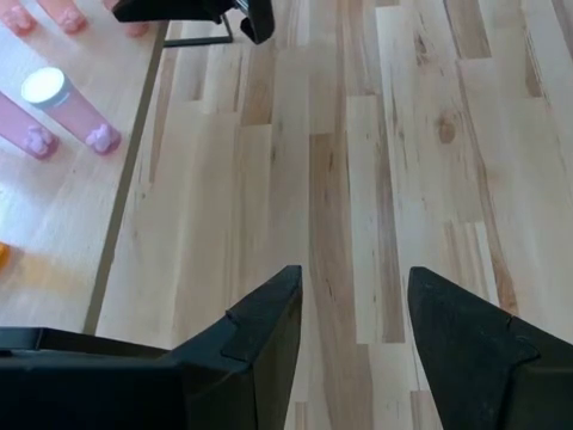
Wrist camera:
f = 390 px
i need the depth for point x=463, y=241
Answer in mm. Along the camera's viewing axis, point x=463, y=241 is 359 mm out.
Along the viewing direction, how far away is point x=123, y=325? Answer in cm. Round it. Relative to the camera, point x=123, y=325 sits at a depth of 40 cm.
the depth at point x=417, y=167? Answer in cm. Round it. From the lens, point x=417, y=167 is about 40 cm away.
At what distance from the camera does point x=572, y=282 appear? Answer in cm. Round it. The camera is separated from point x=572, y=282 by 33 cm.
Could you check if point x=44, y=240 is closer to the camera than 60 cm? Yep.
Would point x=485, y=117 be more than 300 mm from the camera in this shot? Yep.
